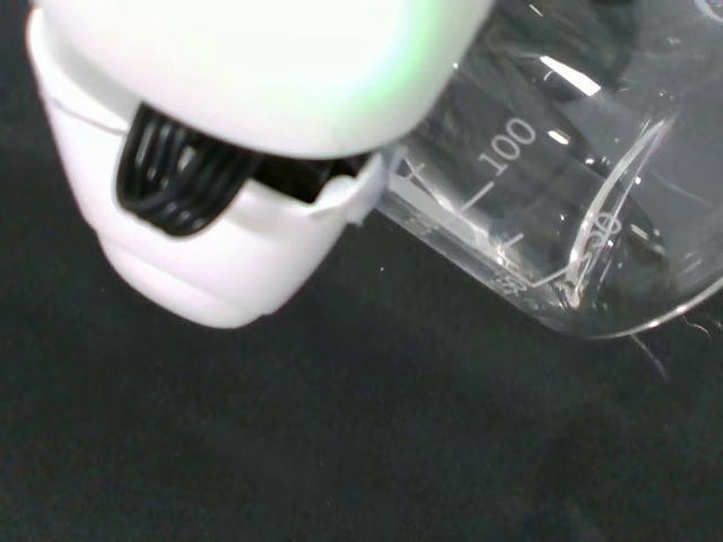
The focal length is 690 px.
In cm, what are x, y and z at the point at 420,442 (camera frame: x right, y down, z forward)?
(1.8, 5.5, 22.2)

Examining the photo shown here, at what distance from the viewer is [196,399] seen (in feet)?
0.729

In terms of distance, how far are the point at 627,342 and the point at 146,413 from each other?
16.0cm

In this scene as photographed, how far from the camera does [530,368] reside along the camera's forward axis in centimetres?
23.0

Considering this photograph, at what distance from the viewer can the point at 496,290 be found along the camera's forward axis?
23.2cm

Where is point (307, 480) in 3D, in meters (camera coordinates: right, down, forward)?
(-0.018, 0.066, 0.218)

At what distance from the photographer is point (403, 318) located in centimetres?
23.3

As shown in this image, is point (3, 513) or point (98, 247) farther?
point (98, 247)

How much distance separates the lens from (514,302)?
232 millimetres

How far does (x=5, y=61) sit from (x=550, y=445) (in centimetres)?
23.0

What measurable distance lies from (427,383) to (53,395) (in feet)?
0.391

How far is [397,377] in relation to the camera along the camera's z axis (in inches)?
8.96

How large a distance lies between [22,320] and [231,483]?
0.086 m

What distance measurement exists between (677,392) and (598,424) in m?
0.029

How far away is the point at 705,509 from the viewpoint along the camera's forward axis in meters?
0.221

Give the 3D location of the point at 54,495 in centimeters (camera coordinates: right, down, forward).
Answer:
(-9.4, 6.8, 21.2)

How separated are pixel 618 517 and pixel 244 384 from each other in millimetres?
126

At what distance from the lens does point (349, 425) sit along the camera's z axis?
22.3 cm

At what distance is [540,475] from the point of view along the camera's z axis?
222 mm
